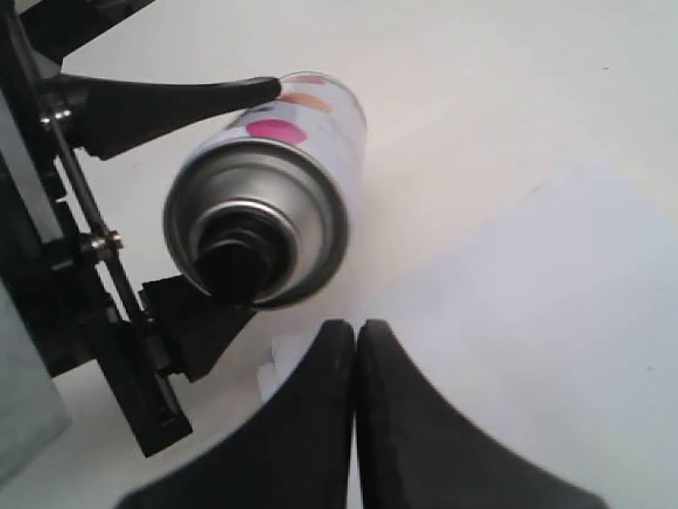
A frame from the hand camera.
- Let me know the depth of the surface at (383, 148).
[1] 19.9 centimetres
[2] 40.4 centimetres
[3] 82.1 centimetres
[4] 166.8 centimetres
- 2
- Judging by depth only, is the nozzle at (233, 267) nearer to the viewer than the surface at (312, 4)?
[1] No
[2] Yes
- 2
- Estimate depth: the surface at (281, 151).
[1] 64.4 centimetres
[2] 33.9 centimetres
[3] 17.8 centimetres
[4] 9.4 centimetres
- 3
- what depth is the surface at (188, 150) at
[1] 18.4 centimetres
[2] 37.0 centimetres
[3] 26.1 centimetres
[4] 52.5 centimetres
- 4
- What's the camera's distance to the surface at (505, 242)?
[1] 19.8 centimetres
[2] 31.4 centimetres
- 2
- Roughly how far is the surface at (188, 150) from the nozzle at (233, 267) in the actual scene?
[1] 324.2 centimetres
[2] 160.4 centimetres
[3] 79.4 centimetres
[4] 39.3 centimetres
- 4
